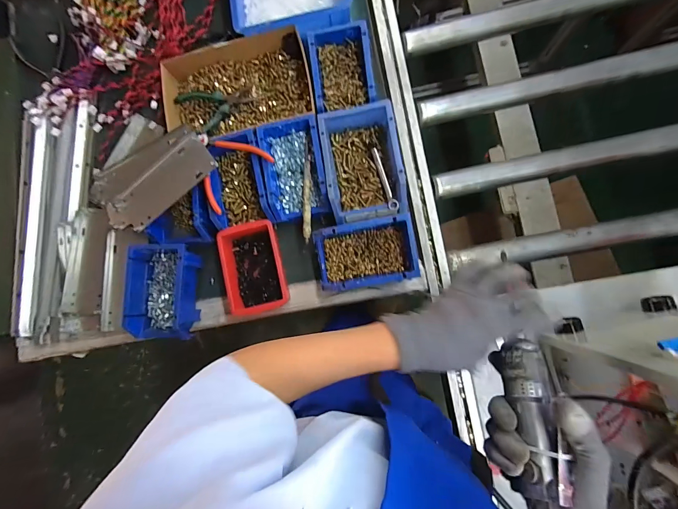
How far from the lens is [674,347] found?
0.332 metres

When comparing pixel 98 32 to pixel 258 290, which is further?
pixel 98 32

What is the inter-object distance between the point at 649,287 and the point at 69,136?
43.13 inches

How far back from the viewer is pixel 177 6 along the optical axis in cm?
63.7

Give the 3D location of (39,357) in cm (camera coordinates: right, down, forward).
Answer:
(-55.7, 19.2, 60.8)

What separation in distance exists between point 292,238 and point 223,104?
275 millimetres

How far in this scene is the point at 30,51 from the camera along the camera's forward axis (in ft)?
2.250

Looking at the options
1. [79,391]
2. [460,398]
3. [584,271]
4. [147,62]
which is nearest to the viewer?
[460,398]

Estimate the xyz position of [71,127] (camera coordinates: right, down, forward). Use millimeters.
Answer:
(-524, -249, 640)

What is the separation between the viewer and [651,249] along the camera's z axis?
1175 millimetres

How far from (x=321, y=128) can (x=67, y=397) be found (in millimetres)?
1610

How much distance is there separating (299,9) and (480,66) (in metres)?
0.527

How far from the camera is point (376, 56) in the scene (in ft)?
1.991

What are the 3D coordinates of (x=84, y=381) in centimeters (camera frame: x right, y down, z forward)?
(-105.4, 52.4, 135.3)

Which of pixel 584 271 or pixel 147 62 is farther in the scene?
pixel 584 271

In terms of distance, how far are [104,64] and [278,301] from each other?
1.926 feet

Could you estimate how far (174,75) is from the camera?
0.615m

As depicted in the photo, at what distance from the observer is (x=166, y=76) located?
0.598 meters

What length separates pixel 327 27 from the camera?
0.572 metres

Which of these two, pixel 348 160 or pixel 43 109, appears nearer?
pixel 348 160

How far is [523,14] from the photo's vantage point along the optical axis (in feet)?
2.072

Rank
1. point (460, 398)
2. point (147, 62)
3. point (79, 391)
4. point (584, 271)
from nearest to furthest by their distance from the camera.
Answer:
1. point (460, 398)
2. point (147, 62)
3. point (584, 271)
4. point (79, 391)

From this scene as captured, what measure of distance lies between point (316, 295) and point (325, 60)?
41.9 cm
